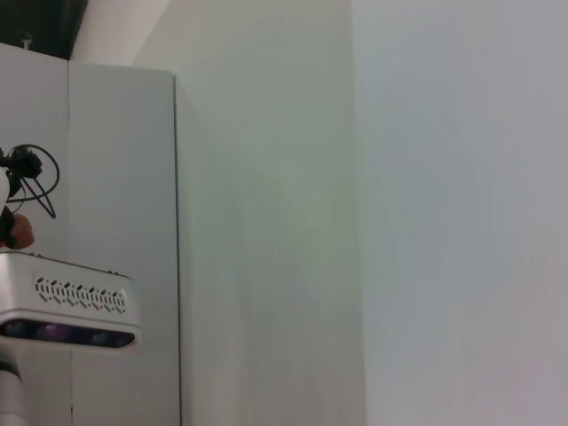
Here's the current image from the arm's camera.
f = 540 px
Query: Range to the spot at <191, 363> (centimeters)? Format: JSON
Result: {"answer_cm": 144.5}
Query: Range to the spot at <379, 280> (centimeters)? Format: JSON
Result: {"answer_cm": 68.4}
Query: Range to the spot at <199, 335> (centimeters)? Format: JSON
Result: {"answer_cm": 140.3}
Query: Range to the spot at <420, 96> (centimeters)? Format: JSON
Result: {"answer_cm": 62.4}
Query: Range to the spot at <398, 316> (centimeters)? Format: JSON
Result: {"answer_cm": 65.4}
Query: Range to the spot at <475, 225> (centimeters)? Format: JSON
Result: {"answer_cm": 55.2}
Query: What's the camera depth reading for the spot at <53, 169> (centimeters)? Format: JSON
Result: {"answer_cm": 143.4}
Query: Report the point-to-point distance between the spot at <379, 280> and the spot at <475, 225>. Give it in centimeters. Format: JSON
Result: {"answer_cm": 16.8}
